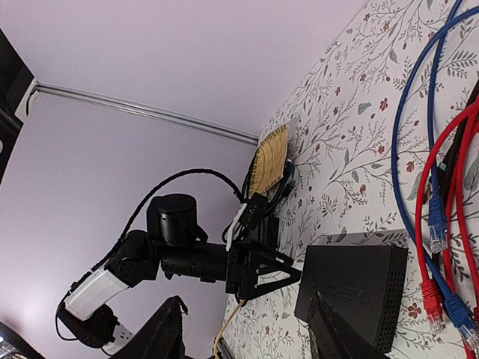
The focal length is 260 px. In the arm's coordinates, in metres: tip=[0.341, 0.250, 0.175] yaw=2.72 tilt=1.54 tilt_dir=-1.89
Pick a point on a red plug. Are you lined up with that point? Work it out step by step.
Red plug: pixel (431, 297)
Where the gripper would land if it went straight down: (446, 311)
Error right in the picture ~ -0.009 m
Error up in the picture ~ 0.019 m
Picture right, in the arm's axes = (cos(yaw), sin(yaw)) = (cos(2.72), sin(2.72)) = (-0.912, 0.409)
Picture up, in the arm's axes = (-sin(yaw), cos(yaw)) = (-0.409, -0.912)
Move = error right * picture right + error up * picture up = -0.009 * (-0.912, 0.409) + 0.019 * (-0.409, -0.912) = (0.000, -0.021) m
Target = tip + move = (0.341, 0.250) + (0.000, -0.021) = (0.341, 0.229) m
Distance to move = sqrt(0.000**2 + (-0.021)**2) = 0.021 m
Lined up (within 0.02 m)? 0.021 >= 0.02, so no
